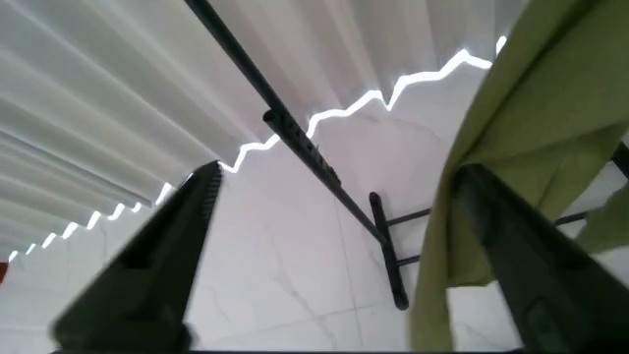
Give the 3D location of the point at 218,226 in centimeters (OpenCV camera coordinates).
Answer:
(-40.9, 20.5, 140.8)

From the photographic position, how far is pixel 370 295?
1.031m

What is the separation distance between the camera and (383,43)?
117.4 centimetres

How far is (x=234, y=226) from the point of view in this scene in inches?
54.48

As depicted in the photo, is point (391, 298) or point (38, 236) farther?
point (38, 236)

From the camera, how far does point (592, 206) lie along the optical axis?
88.8 centimetres

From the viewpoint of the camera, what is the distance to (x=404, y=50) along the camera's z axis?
121.6 cm

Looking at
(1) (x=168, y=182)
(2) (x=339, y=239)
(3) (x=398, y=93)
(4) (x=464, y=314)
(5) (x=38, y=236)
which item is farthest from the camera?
(5) (x=38, y=236)

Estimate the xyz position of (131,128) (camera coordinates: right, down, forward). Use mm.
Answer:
(-718, -206, 1268)

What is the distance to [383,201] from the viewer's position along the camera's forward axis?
1.157 metres

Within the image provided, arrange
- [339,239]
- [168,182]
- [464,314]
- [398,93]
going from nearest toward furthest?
[464,314] → [339,239] → [398,93] → [168,182]

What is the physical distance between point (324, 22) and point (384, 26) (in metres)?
0.216

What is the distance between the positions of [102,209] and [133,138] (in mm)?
639

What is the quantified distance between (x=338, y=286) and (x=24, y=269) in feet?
6.435

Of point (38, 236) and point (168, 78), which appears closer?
point (168, 78)

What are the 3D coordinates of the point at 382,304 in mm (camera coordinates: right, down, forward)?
(223, 391, 1005)

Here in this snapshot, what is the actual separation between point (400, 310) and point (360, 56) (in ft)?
2.937

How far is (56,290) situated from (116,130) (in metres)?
1.054

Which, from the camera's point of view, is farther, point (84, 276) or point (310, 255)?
point (84, 276)

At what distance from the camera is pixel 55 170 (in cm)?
138.3

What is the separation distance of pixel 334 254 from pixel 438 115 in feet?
2.153

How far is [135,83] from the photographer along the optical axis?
3.697 ft

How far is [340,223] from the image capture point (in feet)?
3.880
